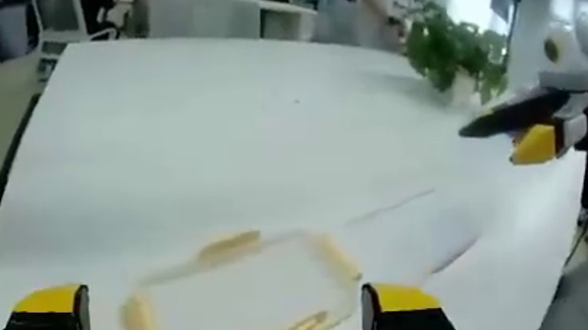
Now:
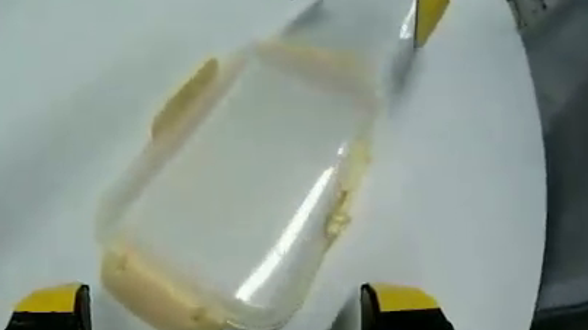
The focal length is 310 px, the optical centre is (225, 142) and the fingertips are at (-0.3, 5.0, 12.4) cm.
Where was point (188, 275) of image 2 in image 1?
out of view
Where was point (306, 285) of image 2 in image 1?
out of view
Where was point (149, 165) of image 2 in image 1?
[186, 268]
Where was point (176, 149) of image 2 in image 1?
[207, 269]
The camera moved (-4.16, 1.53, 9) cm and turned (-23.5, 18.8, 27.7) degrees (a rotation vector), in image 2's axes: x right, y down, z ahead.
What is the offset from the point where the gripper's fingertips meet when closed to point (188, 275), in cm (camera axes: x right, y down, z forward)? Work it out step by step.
Match in image 1: out of view, so can't triangulate
Depth by eye ≈ 13.5 cm
Right of the camera ≈ -1.7 cm
Down from the camera ≈ 6.3 cm
Offset = (right, down, depth) − fingertips = (-1.7, 6.3, 13.5) − (-0.3, 5.0, 12.4) = (-1.4, 1.3, 1.1) cm
Between the fingers? maybe
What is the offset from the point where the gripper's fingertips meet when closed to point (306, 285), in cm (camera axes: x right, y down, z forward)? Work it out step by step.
Match in image 1: out of view, so can't triangulate
Depth by eye ≈ 12.9 cm
Right of the camera ≈ 3.8 cm
Down from the camera ≈ 6.7 cm
Offset = (right, down, depth) − fingertips = (3.8, 6.7, 12.9) − (-0.3, 5.0, 12.4) = (4.1, 1.7, 0.5) cm
Between the fingers? maybe
